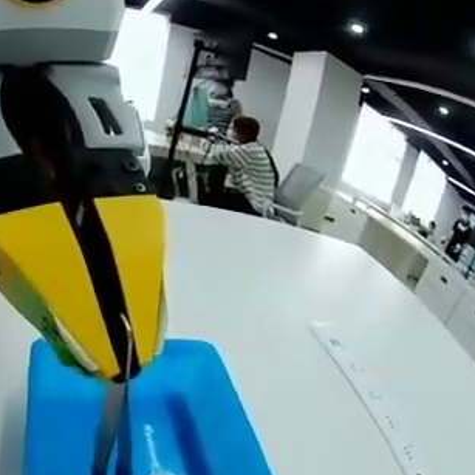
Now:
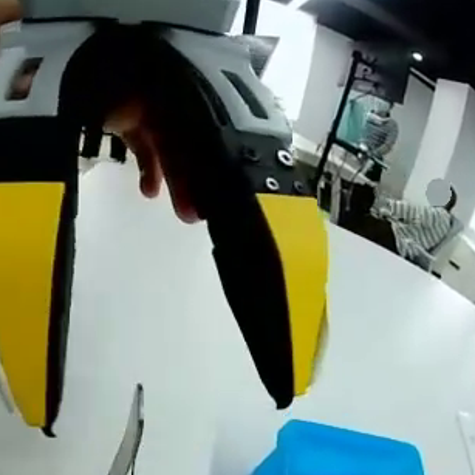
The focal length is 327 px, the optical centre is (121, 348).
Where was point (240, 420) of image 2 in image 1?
hidden
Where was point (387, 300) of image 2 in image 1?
[213, 247]
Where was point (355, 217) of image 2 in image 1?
[214, 195]
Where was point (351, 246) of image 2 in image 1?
[178, 212]
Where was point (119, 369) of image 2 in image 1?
out of view
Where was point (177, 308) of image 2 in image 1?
out of view
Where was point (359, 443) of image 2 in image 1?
hidden
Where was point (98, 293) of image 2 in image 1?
out of view
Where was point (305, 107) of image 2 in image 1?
[158, 105]
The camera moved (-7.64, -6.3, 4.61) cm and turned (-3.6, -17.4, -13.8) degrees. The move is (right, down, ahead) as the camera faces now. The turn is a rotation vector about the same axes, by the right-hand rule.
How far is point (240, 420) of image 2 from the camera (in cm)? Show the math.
Same point in image 1: hidden, so can't triangulate
Depth by eye ≈ 21.6 cm
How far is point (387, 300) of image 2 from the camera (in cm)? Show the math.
Same point in image 1: (213, 247)
Lens distortion: too large to triangulate
Depth by eye ≈ 36.9 cm
